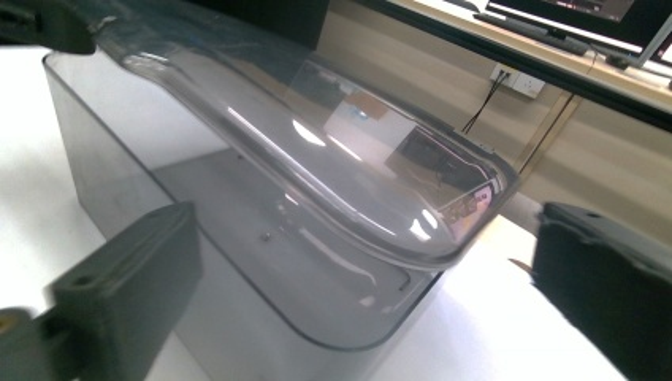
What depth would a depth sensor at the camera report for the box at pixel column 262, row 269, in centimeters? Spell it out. twenty-three centimetres
